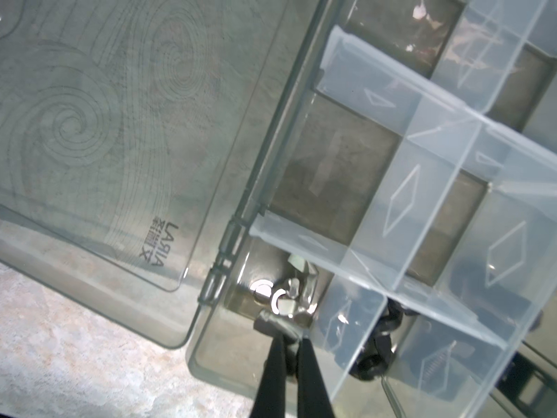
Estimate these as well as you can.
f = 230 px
A string stretched from the point at x=484, y=93 to the point at x=490, y=141 would measure two centimetres.
As the crow flies, the point at x=315, y=195 to the point at x=88, y=159 is fourteen centimetres.
In terms of distance to the camera, between the point at x=88, y=159 and the point at x=484, y=93 the larger belongs to the point at x=88, y=159.
The point at x=466, y=58 and the point at x=226, y=66 differ in depth, and the closer of them is the point at x=466, y=58.
